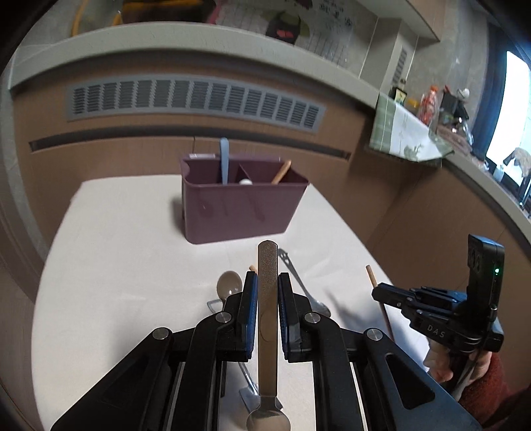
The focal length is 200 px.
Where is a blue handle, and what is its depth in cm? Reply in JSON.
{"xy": [224, 159], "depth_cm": 29.5}
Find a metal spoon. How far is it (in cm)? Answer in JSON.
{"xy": [267, 314], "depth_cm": 11.1}
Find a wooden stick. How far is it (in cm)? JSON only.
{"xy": [281, 172], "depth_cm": 34.6}
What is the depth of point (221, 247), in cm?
30.5
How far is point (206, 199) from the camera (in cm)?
24.5
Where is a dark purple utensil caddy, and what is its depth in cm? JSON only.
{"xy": [242, 206], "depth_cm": 27.9}
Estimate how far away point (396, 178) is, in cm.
71.9
